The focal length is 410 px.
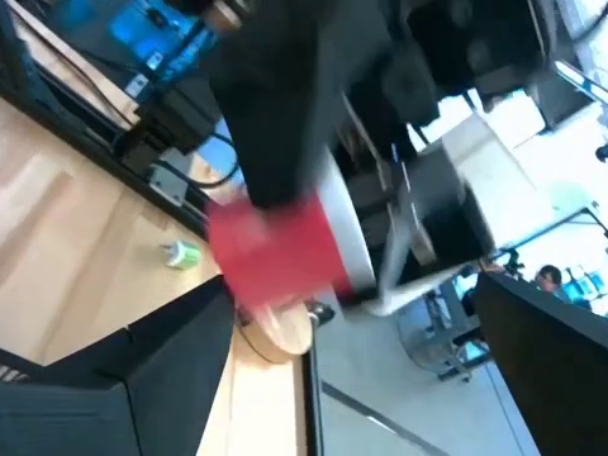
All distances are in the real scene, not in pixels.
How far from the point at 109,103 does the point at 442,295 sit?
3.420 m

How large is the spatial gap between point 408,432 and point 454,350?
3.511ft

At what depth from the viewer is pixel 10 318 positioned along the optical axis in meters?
0.360

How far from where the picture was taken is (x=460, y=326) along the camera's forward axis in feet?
10.749

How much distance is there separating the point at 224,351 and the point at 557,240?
4.641 meters

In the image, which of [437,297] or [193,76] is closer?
[193,76]

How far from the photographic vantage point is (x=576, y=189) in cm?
447.0

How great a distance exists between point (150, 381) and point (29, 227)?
42.9 centimetres

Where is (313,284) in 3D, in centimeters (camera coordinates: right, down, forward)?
(0.2, 1.4, 10.1)

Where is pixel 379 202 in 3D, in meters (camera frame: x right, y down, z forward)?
(0.025, -0.009, 0.137)

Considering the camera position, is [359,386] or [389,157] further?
[359,386]

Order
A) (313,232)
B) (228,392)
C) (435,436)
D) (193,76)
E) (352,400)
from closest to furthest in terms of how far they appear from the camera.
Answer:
1. (313,232)
2. (193,76)
3. (228,392)
4. (352,400)
5. (435,436)

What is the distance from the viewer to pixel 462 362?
352.9cm

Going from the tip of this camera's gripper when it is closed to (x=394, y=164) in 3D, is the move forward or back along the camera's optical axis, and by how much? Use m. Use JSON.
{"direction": "forward", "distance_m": 0.042}

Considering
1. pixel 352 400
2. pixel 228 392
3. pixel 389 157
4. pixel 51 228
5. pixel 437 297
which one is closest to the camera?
pixel 389 157

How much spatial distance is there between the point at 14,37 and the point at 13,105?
0.077m

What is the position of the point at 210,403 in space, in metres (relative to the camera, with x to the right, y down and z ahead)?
(-0.020, 0.038, 0.091)

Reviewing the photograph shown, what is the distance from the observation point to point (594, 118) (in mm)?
4459

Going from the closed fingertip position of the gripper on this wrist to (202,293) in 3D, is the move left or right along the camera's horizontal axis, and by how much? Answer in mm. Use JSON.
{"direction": "left", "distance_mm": 39}

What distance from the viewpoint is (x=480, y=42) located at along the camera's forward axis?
149 mm

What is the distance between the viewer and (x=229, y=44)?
0.126m

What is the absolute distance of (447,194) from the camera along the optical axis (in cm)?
15.3

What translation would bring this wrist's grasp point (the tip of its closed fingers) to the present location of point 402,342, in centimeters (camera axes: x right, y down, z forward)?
(79.5, 92.4, 326.1)

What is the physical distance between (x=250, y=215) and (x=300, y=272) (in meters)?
0.018

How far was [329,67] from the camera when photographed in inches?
4.37

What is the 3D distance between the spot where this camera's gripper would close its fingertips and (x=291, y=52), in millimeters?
71

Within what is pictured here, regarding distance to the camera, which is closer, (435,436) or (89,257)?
(89,257)
